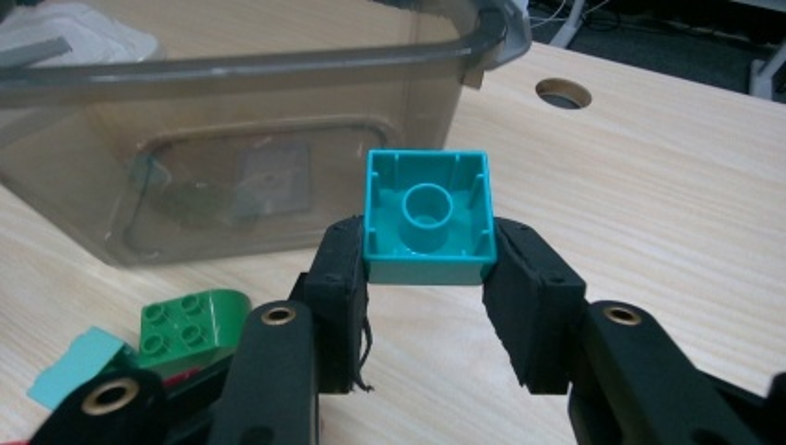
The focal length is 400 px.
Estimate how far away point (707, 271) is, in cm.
24.4
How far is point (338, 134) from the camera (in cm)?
17.0
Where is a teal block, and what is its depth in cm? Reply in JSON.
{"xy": [429, 245], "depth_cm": 9.5}
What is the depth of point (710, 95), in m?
0.372
